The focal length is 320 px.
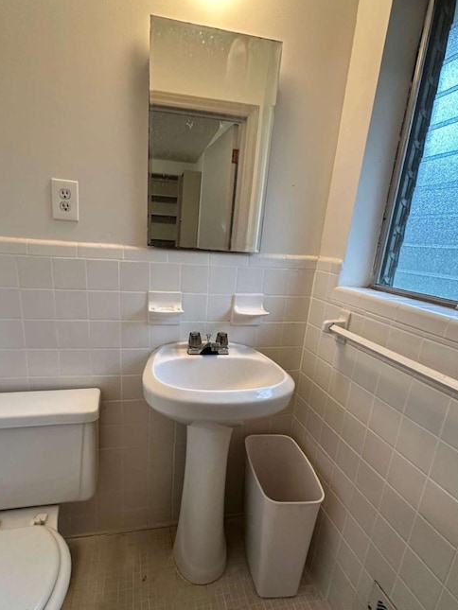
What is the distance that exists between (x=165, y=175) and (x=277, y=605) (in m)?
1.56

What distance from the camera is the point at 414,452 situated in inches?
32.8

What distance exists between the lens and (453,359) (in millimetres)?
771

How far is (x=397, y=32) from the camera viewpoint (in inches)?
42.7

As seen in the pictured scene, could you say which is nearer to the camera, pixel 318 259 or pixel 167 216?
pixel 167 216

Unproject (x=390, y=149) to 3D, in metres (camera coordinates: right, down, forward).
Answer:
(0.52, -0.50, 1.14)

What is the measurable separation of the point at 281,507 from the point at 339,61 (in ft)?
4.96

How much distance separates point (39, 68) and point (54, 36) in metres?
0.09

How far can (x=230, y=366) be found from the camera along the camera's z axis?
45.7 inches

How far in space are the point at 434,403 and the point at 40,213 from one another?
1225 millimetres

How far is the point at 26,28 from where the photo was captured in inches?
36.2

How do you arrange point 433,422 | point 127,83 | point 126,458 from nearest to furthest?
point 433,422, point 127,83, point 126,458

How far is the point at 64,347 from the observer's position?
3.58 feet

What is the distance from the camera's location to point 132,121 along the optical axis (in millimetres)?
1036

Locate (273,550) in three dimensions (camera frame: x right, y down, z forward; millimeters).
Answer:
(150, 857, 1058)

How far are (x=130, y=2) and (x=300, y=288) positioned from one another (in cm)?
104

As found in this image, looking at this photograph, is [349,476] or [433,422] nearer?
[433,422]

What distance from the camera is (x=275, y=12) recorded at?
1112mm

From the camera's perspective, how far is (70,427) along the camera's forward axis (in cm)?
99

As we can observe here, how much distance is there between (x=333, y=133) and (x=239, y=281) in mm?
619

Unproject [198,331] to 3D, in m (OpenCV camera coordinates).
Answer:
(-0.12, 0.11, 1.22)

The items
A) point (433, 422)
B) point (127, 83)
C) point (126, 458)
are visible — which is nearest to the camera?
point (433, 422)
